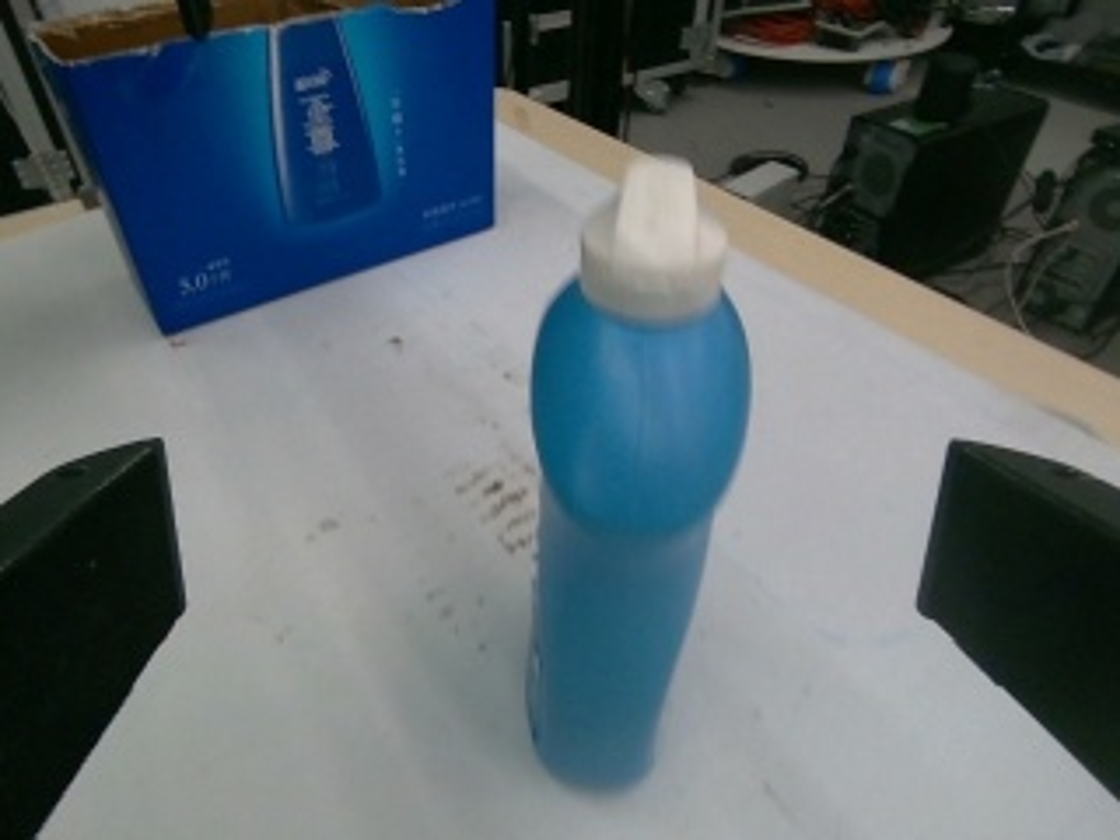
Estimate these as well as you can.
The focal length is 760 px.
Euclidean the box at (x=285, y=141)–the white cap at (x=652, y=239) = 36 centimeters
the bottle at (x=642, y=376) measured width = 4 centimeters
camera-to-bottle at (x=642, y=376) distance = 15 centimeters
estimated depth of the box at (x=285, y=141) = 44 centimeters
